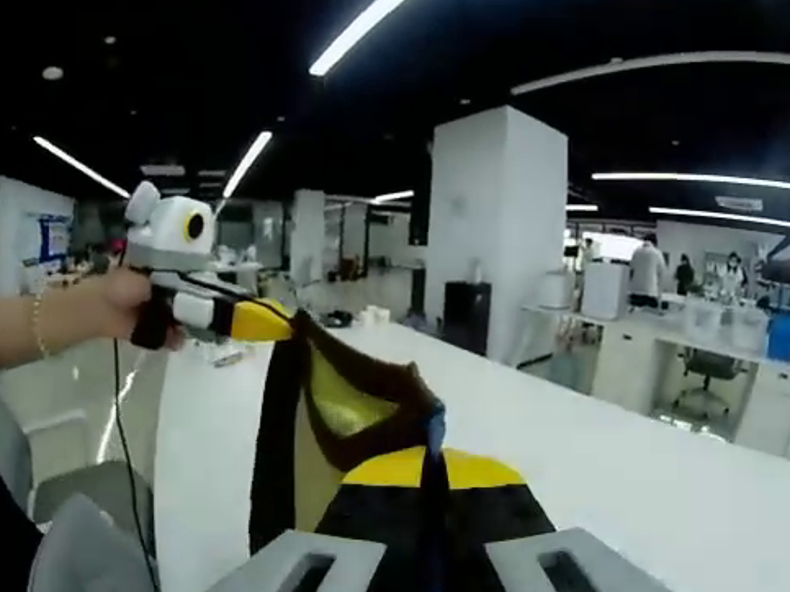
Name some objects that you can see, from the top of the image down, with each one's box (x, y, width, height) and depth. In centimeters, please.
- white cabinet: [592, 322, 66, 92]; 207.4 cm
- black office chair: [672, 348, 67, 72]; 222.5 cm

